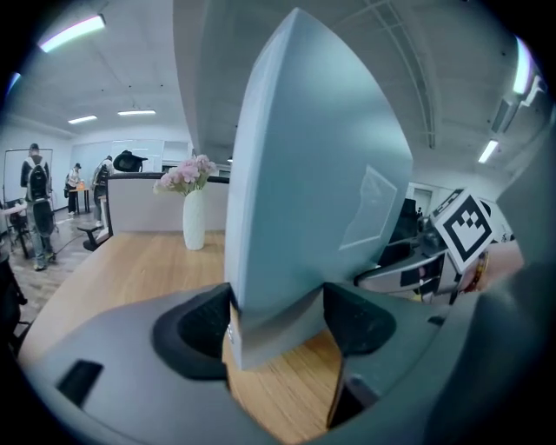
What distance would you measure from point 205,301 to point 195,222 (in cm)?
40.3

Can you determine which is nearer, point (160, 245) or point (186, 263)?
point (186, 263)

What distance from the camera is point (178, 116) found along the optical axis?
8.639 feet

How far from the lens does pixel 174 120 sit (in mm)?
2667

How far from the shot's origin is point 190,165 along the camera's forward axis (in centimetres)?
33.8

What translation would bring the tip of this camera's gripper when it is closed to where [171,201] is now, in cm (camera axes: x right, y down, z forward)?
(-46.9, -13.7, 36.4)

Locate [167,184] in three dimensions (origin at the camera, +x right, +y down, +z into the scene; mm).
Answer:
(-323, -105, 308)

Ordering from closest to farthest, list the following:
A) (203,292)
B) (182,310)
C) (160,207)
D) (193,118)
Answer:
(182,310), (203,292), (160,207), (193,118)

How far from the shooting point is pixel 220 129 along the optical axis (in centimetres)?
361.8

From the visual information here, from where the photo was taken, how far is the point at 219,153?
15.882ft

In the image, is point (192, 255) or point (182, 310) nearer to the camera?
point (182, 310)

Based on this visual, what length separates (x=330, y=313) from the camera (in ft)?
0.242

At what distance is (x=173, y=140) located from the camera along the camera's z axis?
3091 millimetres

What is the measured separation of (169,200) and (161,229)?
14.2cm

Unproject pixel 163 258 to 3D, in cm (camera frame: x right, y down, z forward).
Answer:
(-34.2, 11.4, 31.1)

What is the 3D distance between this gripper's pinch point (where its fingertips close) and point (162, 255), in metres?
0.429

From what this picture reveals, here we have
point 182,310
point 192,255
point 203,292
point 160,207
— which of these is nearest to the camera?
point 182,310

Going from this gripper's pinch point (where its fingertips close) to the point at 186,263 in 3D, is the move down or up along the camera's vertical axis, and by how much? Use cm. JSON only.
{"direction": "down", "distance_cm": 7.1}

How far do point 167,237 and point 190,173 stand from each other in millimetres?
301

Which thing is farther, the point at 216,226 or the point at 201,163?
the point at 216,226

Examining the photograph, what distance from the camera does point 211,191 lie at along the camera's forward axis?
1.826 feet

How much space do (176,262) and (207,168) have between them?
1.012 ft

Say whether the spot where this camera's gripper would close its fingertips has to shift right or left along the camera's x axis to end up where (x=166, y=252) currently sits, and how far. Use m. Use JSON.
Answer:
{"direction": "left", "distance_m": 0.371}

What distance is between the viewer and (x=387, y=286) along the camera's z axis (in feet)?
0.367

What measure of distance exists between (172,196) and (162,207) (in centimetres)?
6.6

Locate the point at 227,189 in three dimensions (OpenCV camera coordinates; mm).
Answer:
(-242, -146, 592)
